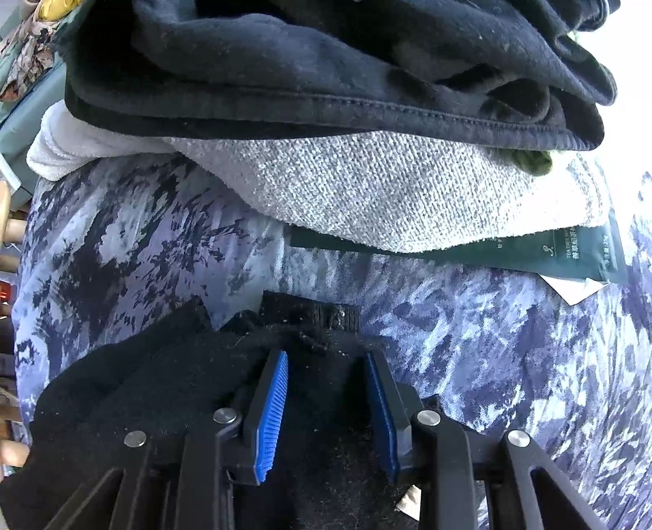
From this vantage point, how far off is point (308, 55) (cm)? 6.5 cm
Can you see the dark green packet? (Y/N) Y
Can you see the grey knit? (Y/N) Y
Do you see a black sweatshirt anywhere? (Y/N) Y
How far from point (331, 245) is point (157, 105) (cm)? 9.9 cm
